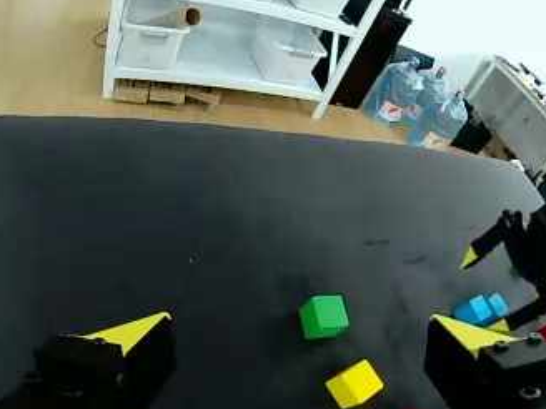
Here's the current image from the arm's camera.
Suppose I flip the picture like a mirror. Where does the small light-blue cube at <473, 313> land relative to the green cube at <325, 318>: right or left?
=> left
If a tracker's offset is estimated x minus true x (rightward positive), and it put the estimate on the small light-blue cube at <473, 313> when the truth was the green cube at <325, 318>, is the offset positive or negative?
=> positive
Sorting by position in the frame with the lowest in the image listed first, which of the green cube at <325, 318> or the yellow cube at <355, 384> comes first?
=> the yellow cube
